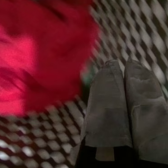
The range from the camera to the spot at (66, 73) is 19.1 inches.
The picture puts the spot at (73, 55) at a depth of 18.7 inches.
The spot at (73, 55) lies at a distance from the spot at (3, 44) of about 4.3 inches.
